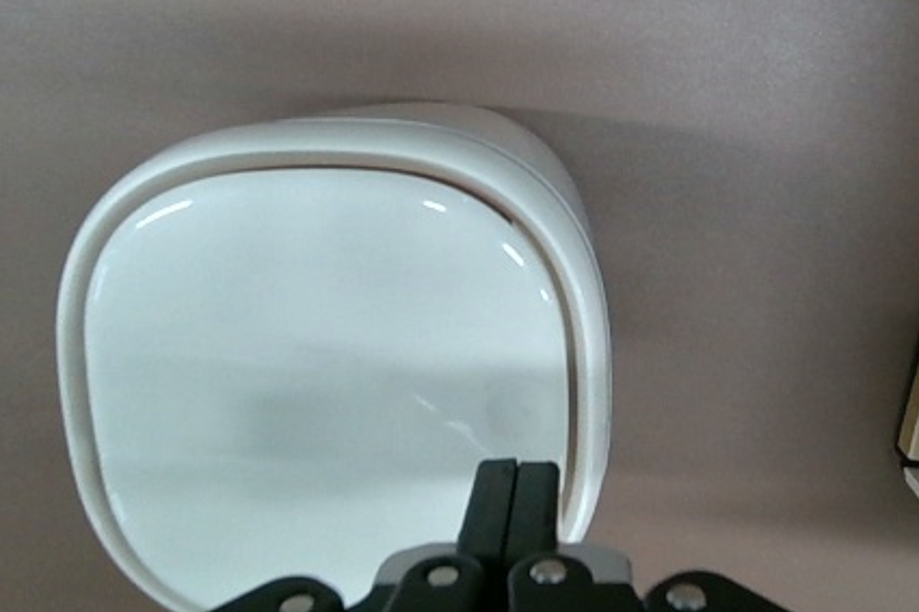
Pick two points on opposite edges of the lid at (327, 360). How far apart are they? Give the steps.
True span ≈ 13.2 cm
Endpoints: (61, 385), (604, 336)
Span in the image = √((604 − 61)² + (385 − 336)²) = 545 px
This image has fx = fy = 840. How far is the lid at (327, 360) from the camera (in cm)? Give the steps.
Depth = focal length × true span ÷ span in the image = 840 × 13.2 ÷ 545 = 20.3 cm
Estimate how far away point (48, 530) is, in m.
0.354
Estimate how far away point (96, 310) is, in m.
0.196
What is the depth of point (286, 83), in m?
0.316
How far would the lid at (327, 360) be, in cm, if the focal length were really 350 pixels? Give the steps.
Depth = focal length × true span ÷ span in the image = 350 × 13.2 ÷ 545 = 8.5 cm
